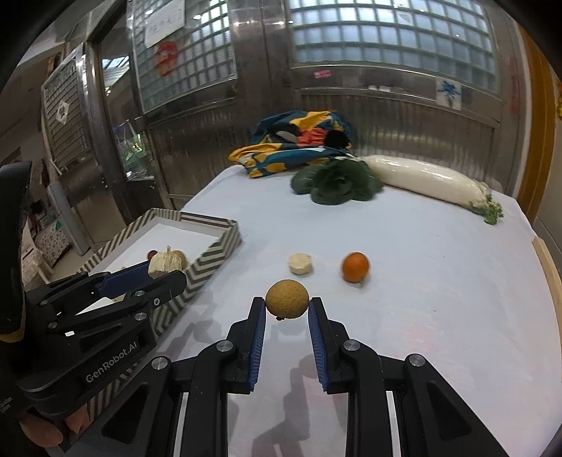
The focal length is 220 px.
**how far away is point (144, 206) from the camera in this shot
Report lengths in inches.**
It's roughly 60.8 inches from the lens.

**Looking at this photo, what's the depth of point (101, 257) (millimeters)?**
Approximately 282 millimeters.

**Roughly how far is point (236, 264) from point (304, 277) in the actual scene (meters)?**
Just about 0.091 meters.

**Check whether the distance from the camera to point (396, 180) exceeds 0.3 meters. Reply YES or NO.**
YES.

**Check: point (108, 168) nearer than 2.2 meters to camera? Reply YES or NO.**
YES.

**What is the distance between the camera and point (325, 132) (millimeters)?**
Point (325, 132) sits about 495 millimeters away.

